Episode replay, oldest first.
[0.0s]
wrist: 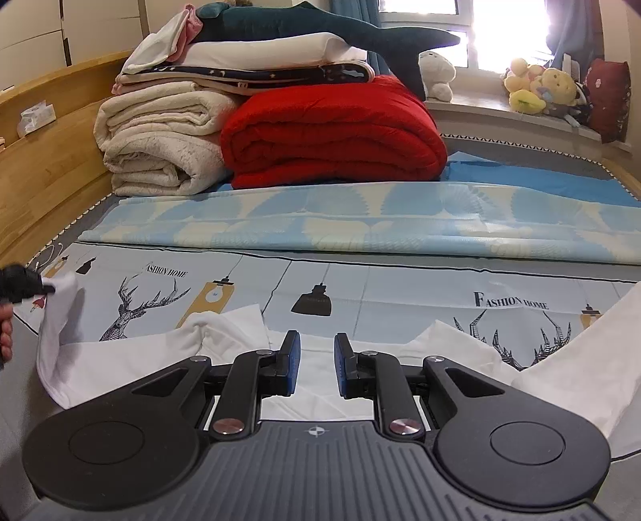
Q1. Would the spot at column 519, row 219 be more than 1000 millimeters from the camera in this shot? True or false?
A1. False.

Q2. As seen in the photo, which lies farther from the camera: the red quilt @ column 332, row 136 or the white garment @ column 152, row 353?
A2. The red quilt.

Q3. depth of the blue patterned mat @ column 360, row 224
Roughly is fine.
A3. Roughly 564 millimeters.

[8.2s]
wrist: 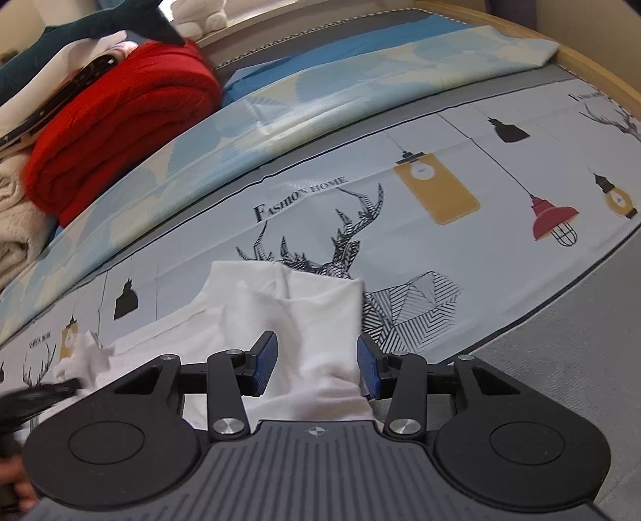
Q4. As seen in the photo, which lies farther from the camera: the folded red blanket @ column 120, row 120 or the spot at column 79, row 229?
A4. The spot at column 79, row 229.

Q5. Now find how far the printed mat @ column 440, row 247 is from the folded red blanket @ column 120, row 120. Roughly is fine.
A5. Roughly 651 millimeters.

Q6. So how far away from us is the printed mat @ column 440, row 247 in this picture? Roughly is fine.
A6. Roughly 275 millimeters.

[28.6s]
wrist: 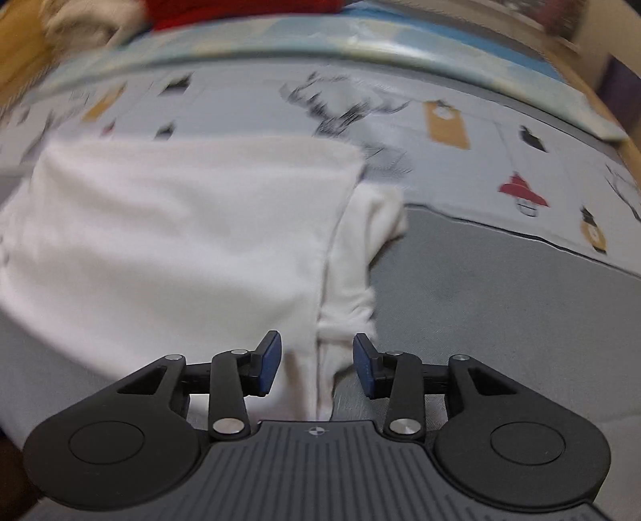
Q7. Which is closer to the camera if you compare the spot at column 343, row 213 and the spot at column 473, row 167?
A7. The spot at column 343, row 213.

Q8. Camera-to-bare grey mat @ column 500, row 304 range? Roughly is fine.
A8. Roughly 226 millimeters.

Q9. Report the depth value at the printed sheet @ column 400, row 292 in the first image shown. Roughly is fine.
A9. Roughly 420 millimeters.

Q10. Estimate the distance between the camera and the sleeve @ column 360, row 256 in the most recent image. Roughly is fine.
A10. Roughly 218 millimeters.

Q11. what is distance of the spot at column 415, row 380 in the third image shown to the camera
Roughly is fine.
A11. Roughly 78 millimeters.

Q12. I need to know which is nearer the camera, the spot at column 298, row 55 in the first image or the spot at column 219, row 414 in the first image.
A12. The spot at column 219, row 414 in the first image.

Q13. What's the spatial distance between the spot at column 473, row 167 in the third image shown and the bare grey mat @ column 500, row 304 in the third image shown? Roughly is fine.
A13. Roughly 179 millimeters.

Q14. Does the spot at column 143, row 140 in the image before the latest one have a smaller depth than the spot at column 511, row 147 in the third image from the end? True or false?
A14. True.

